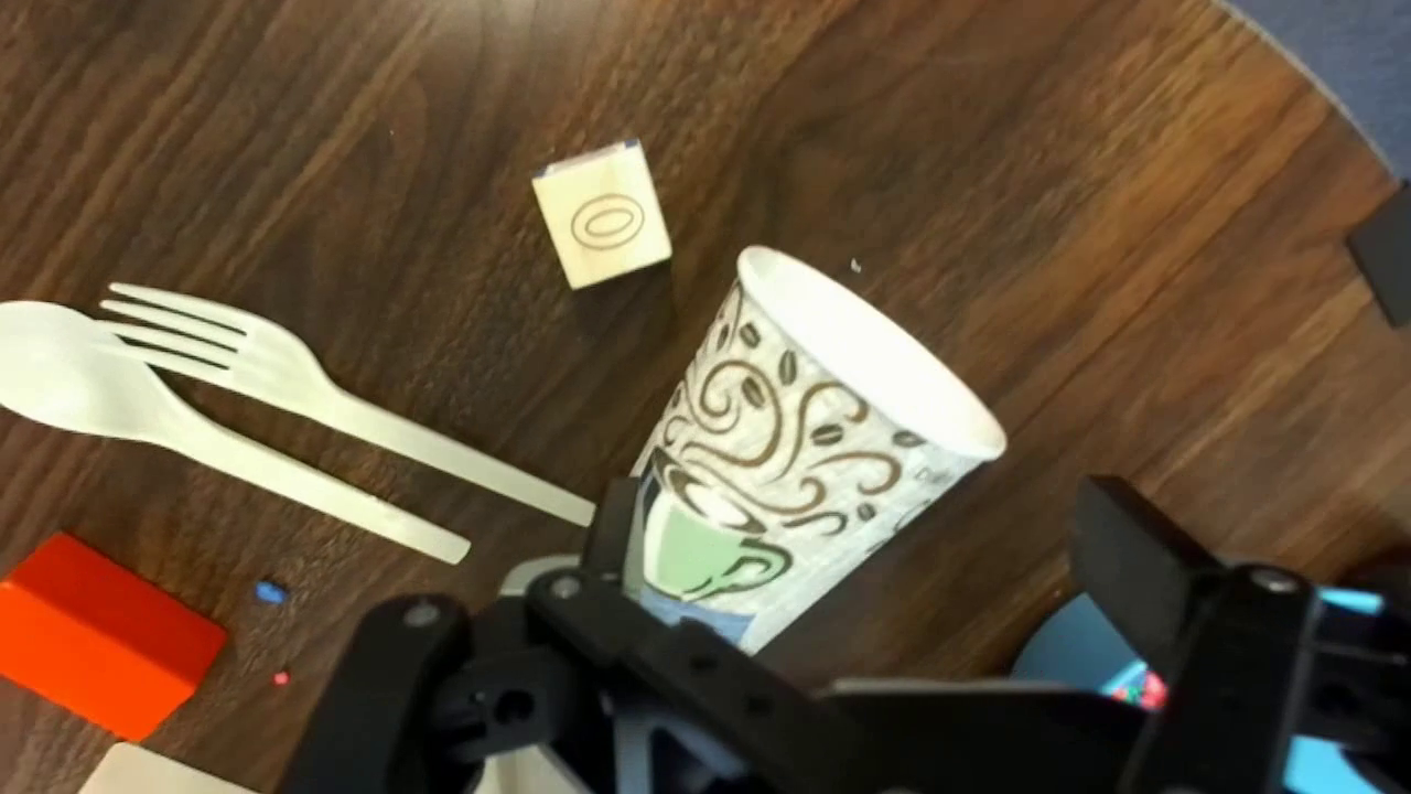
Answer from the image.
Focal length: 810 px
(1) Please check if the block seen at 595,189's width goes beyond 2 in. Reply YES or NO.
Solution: NO.
